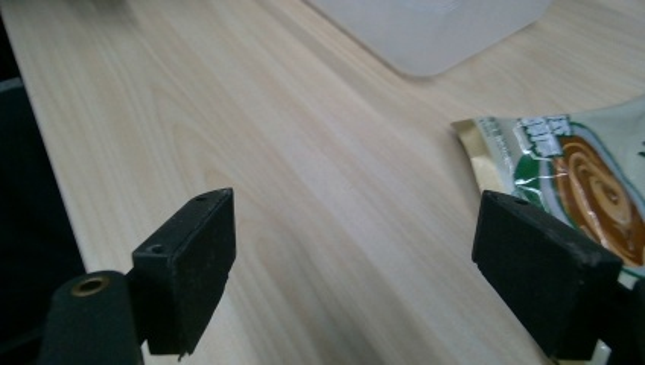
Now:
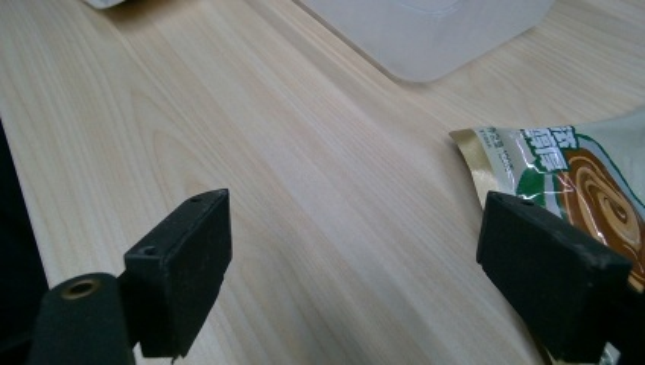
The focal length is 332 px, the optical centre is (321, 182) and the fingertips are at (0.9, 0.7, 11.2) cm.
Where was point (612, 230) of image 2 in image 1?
[602, 211]
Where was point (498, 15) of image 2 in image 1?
[498, 11]
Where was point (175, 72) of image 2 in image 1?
[193, 70]
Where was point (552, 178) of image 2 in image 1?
[547, 164]
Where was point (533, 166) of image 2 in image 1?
[529, 152]
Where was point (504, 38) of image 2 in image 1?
[505, 34]
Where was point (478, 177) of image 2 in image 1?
[477, 163]
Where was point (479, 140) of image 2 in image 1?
[479, 129]
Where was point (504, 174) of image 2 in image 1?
[501, 160]
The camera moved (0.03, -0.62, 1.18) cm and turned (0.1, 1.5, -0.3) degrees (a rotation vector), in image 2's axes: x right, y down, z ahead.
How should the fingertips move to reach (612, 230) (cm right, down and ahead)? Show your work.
Match in image 1: (602, 211)
Lens distortion: small
Corrected for the turn = (602, 211) rotated by (-0.1, -1.5, 0.3) degrees = (587, 212)
Shift in x = 587 - 612 = -25 px
Pixels from centre = 587 - 321 = 266 px
Depth = (focal length * move right - pixels from centre * move ahead) / shift = (332 * 0.03 - 266 * 1.18) / (-25) = (9.96 - 313.88) / (-25) = -303.92 / (-25) = 12.2 cm
Right of the camera = (x - centre x) * depth / focal length = (612 - 321) * 12.2 / 332 = 10.7 cm
Down from the camera = (y - centre y) * depth / focal length = (230 - 182) * 12.2 / 332 = 1.8 cm
From the fingertips = (right, down, depth) - fingertips = (10.7, 1.8, 12.2) - (0.9, 0.7, 11.2) = (9.8, 1.1, 1.0) cm
Between the fingers? no
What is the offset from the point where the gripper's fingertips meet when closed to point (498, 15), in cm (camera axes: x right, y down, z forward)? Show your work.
Match in image 1: (498, 11)
Lens distortion: small
Corrected for the turn = (498, 11) rotated by (-0.1, -1.5, 0.3) degrees = (488, 15)
Shift in x = 488 - 498 = -10 px
Pixels from centre = 488 - 321 = 167 px
Depth = (focal length * move right - pixels from centre * move ahead) / shift = (332 * 0.03 - 167 * 1.18) / (-10) = (9.96 - 197.06) / (-10) = -187.1 / (-10) = 18.7 cm
Right of the camera = (x - centre x) * depth / focal length = (498 - 321) * 18.7 / 332 = 10.0 cm
Down from the camera = (y - centre y) * depth / focal length = (15 - 182) * 18.7 / 332 = -9.4 cm
From the fingertips = (right, down, depth) - fingertips = (10.0, -9.4, 18.7) - (0.9, 0.7, 11.2) = (9.1, -10.1, 7.5) cm
Between the fingers? no
